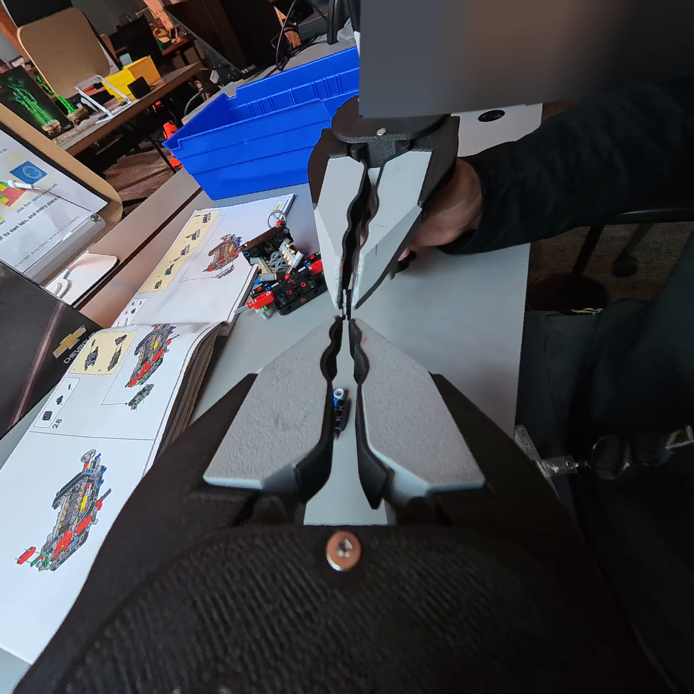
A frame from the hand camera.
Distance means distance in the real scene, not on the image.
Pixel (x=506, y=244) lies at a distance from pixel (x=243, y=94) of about fifty-nine centimetres.
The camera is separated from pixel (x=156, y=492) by six centimetres.
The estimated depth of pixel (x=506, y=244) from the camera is twenty-seven centimetres.
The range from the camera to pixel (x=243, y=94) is fifty-five centimetres.
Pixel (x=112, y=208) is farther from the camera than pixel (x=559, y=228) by twenty centimetres.
